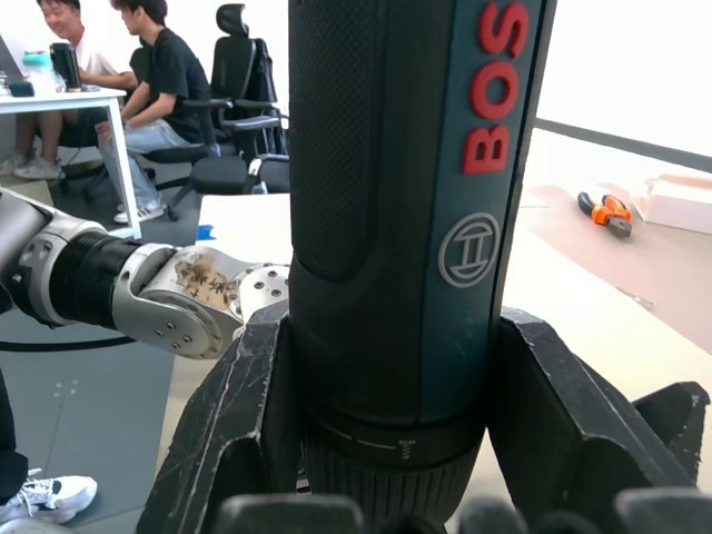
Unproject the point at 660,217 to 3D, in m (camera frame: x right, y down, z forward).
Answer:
(0.402, -0.064, 0.575)

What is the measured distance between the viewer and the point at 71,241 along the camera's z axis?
25.9 cm

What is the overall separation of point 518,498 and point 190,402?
0.055 meters

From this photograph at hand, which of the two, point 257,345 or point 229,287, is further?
point 229,287

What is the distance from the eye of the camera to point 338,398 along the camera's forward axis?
0.073 m

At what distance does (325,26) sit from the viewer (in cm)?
5.5

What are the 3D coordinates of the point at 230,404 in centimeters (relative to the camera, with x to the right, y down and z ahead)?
(-1.8, 1.9, 6.1)

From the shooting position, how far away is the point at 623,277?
436mm

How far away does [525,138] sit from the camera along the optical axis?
0.061 meters

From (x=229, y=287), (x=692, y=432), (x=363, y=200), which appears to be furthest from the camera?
(x=229, y=287)

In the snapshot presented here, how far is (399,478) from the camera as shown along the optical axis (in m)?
0.076

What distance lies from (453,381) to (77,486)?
3.768ft

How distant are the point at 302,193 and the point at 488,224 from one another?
0.027 metres

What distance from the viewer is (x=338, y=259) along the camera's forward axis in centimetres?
6.3

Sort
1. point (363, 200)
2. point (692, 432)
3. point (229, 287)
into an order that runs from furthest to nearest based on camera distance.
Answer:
point (229, 287) > point (692, 432) > point (363, 200)

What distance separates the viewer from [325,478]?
0.084 metres

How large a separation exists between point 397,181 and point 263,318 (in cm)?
3.9

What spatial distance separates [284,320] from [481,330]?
0.035 metres

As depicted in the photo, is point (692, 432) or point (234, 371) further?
point (692, 432)

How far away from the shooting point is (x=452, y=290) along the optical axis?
6.3cm

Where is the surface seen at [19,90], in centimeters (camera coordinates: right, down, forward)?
(-126.9, -65.7, 161.4)

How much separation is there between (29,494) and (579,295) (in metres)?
1.097
